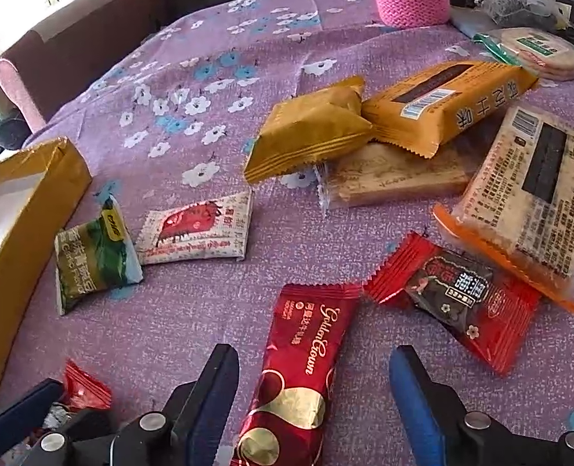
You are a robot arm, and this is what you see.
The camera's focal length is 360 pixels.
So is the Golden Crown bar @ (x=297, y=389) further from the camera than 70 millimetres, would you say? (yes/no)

yes

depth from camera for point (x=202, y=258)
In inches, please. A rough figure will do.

approximately 7 inches

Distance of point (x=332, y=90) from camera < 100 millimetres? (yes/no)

no

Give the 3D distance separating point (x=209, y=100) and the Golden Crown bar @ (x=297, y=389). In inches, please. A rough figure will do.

approximately 10 inches

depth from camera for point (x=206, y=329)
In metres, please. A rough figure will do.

approximately 0.15 metres

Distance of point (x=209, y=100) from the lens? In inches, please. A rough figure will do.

approximately 11 inches

